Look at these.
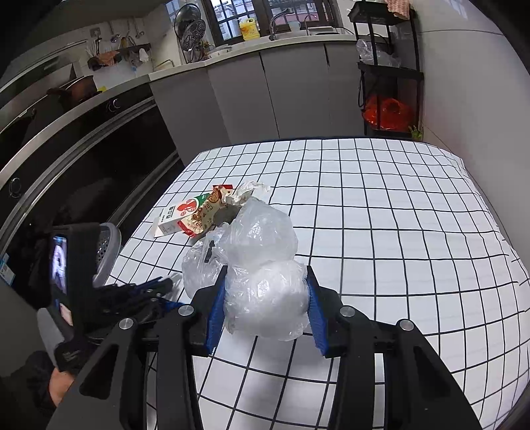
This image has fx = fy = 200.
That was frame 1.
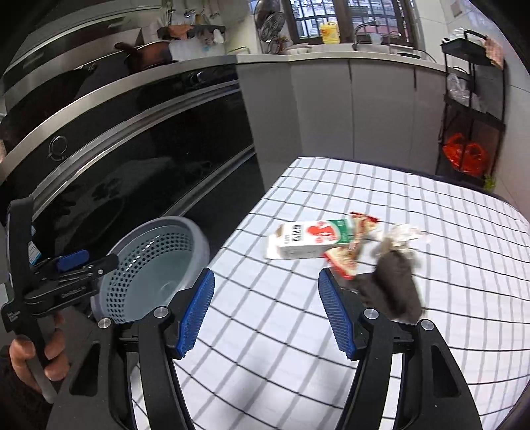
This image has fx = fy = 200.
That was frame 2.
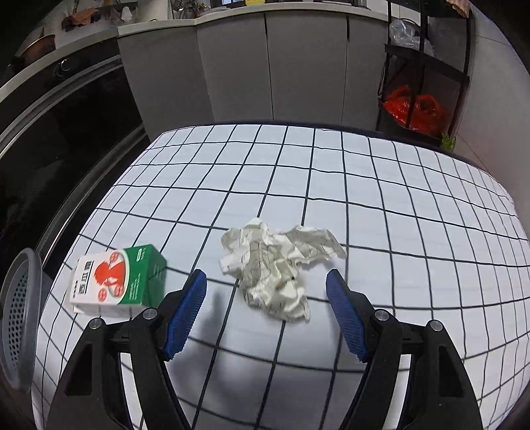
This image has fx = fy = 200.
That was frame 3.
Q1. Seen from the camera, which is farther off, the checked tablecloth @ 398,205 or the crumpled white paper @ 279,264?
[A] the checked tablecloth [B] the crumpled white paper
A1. A

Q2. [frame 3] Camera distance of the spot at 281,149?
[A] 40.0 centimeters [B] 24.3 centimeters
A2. B

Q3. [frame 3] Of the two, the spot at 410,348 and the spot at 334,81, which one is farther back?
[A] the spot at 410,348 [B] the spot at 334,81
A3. B

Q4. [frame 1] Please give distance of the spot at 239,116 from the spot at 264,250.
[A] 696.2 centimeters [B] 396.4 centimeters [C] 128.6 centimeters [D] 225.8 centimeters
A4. C

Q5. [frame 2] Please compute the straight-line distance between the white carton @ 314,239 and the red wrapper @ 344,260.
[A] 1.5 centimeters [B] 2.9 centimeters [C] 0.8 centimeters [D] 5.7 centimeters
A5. D

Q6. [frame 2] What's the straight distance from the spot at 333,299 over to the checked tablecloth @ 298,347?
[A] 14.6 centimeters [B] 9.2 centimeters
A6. A

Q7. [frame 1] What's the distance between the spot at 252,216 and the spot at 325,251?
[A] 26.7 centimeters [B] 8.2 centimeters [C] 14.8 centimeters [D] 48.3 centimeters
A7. C

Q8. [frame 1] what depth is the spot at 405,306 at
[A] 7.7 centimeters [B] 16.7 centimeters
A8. B

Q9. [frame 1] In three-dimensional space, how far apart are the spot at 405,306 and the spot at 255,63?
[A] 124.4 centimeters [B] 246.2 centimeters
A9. A

